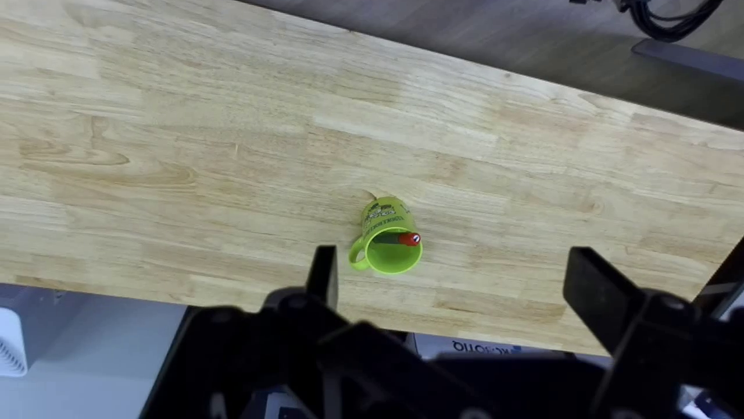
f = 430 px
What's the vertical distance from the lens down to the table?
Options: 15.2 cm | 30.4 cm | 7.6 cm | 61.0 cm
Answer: 61.0 cm
